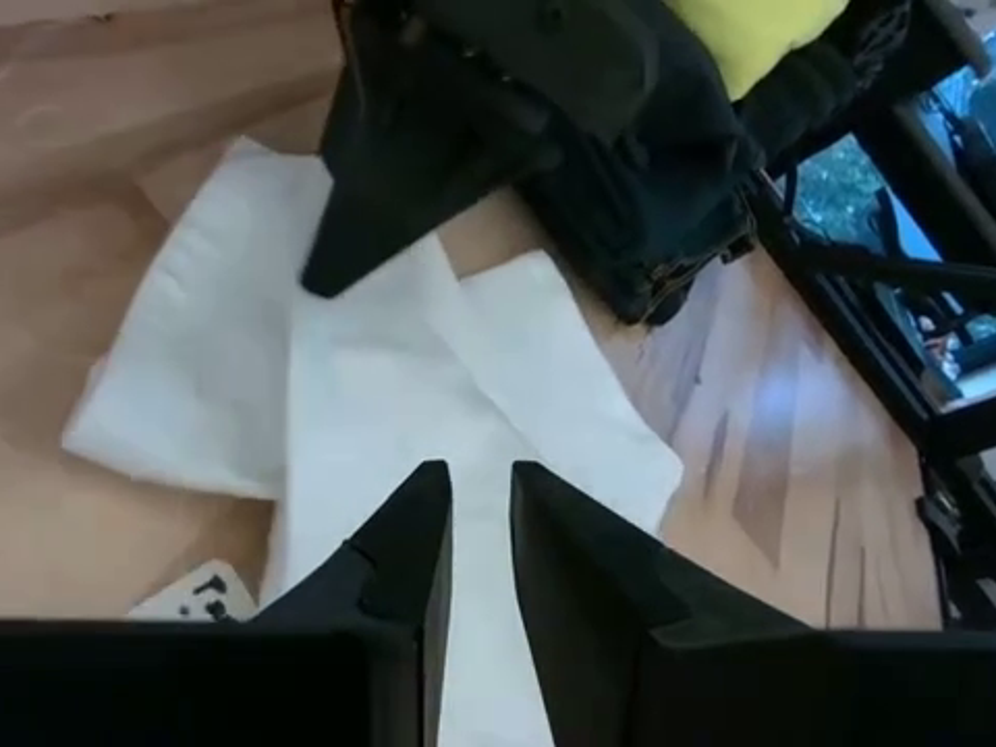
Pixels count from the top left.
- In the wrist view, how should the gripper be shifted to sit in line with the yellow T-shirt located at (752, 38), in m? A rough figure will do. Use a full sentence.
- The alignment correction needed for the yellow T-shirt in the gripper frame is 0.15 metres to the right and 0.10 metres up.
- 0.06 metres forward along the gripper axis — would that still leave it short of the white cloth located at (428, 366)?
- yes
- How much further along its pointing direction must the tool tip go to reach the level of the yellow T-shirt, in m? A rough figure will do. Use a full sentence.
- Along the gripper's pointing direction, the yellow T-shirt lies ahead of the fingertips by 0.25 metres.
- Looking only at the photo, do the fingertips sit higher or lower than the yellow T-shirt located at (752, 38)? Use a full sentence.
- The fingertips are lower in the photo.
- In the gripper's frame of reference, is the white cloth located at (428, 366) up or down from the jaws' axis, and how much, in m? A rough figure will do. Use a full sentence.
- The TCP, moving up or down in the tool frame to center on the white cloth located at (428, 366), needs to go 0.02 metres down.
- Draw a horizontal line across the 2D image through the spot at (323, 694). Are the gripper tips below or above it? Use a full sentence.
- In the 2D image, the gripper tips are above the spot at (323, 694).
